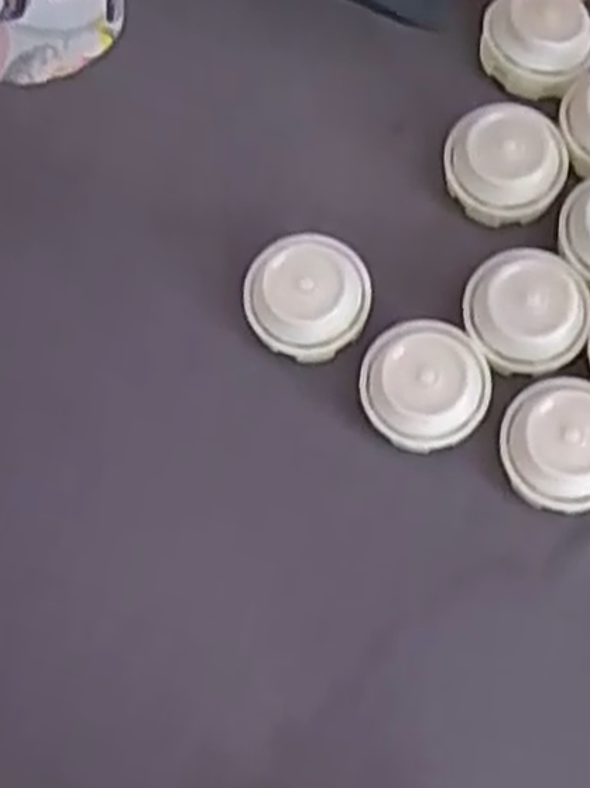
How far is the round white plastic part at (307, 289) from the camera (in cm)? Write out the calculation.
Opposite edges: (241, 297), (372, 297)
Actual size ≈ 7.1 cm
Apparent size = 372 - 241 = 131 px
Focal length ≈ 1050 px
Distance = focal length × actual size / apparent size = 1050 × 7.1 / 131 = 56.9 cm
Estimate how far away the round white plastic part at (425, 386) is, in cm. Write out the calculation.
Opposite edges: (358, 386), (492, 386)
Actual size ≈ 7.0 cm
Apparent size = 492 - 358 = 134 px
Distance = focal length × actual size / apparent size = 1050 × 7.0 / 134 = 54.9 cm
